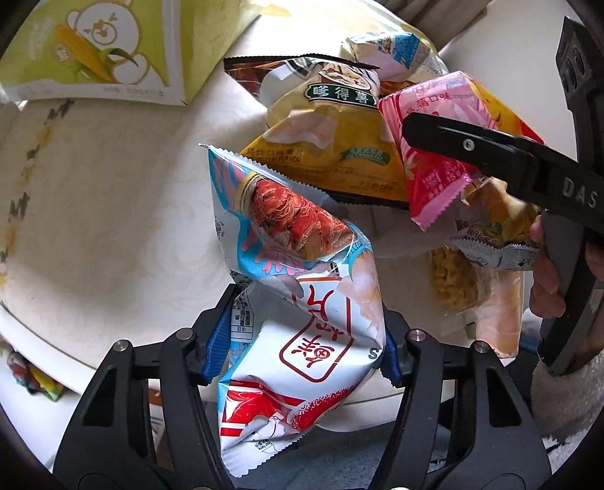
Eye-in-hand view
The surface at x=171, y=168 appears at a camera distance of 14.5 cm.
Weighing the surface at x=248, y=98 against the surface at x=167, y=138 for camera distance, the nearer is the surface at x=167, y=138.
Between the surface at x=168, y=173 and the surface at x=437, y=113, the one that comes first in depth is the surface at x=437, y=113.
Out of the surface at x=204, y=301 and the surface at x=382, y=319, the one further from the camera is the surface at x=204, y=301.
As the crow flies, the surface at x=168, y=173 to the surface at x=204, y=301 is 9.2 cm.
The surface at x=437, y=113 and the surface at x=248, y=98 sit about 15.7 cm from each other.
